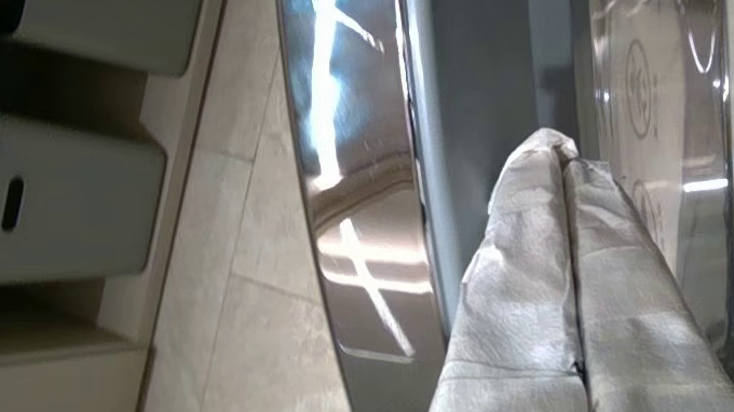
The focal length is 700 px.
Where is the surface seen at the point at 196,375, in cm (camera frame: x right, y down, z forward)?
(-29.8, 30.6, 133.5)

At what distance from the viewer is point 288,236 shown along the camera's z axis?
123.4 centimetres

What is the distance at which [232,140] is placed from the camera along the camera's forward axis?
1.319 m

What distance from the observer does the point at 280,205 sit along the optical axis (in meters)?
1.249

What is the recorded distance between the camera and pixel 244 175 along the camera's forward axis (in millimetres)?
1301

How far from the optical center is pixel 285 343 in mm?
1225

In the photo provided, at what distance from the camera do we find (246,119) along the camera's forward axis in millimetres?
1304

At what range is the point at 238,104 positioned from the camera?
51.80 inches

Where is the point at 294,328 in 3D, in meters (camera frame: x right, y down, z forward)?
(-0.117, 0.205, 1.217)

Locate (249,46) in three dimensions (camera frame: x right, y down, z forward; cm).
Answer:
(-20.1, -28.2, 130.4)

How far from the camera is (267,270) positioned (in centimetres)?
125.8

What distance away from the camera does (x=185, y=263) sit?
1.371m
